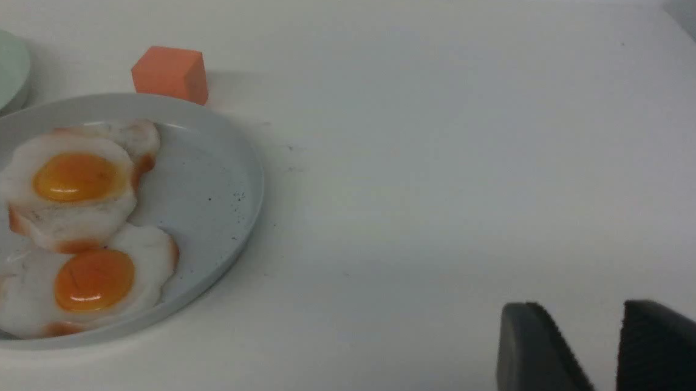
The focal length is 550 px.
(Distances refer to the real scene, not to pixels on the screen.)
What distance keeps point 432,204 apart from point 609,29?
0.327 meters

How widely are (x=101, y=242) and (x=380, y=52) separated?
11.22 inches

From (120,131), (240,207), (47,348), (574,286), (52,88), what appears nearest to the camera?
(47,348)

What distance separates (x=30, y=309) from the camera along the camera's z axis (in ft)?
0.867

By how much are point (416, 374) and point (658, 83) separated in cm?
36.2

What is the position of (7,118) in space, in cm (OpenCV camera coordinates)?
(-21.1, -4.8, 35.1)

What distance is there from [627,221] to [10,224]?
1.163ft

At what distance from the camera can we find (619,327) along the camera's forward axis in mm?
281

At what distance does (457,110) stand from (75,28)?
0.328m

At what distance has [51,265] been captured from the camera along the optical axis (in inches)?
11.15

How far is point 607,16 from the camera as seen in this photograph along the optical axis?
1.841 feet

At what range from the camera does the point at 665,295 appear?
0.977ft

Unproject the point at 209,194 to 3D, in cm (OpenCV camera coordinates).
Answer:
(-8.4, 0.0, 33.5)

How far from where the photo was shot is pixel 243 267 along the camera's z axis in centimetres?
29.8

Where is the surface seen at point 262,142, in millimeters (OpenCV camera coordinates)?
(-59, -36, 379)

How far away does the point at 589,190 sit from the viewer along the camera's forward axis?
0.360 m

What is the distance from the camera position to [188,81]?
0.374m

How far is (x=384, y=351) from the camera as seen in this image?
10.39 inches

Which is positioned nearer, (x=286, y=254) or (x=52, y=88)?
(x=286, y=254)

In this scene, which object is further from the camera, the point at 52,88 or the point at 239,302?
the point at 52,88

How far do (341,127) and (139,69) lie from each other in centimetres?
13.9

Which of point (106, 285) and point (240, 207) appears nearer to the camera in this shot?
point (106, 285)

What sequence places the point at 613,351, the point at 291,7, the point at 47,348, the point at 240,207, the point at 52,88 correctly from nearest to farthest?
the point at 47,348
the point at 613,351
the point at 240,207
the point at 52,88
the point at 291,7
